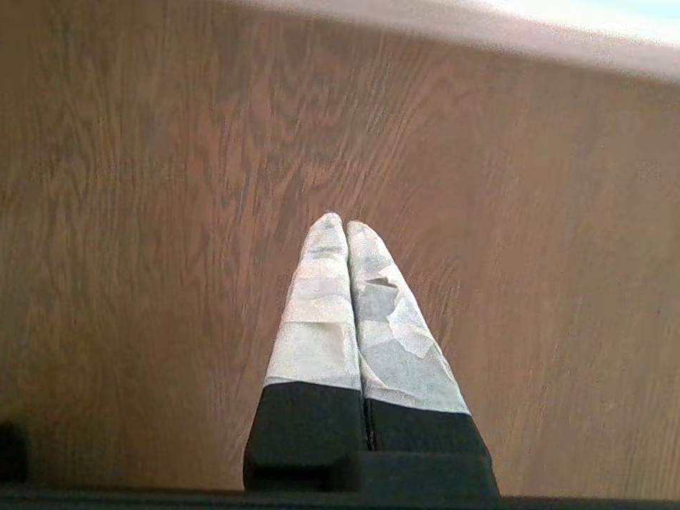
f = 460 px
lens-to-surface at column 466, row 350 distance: 583 millimeters.
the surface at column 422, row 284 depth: 567 millimeters.
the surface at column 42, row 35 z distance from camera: 492 millimeters.
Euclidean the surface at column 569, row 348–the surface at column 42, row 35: 733 millimeters.
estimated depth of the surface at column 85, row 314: 527 millimeters.
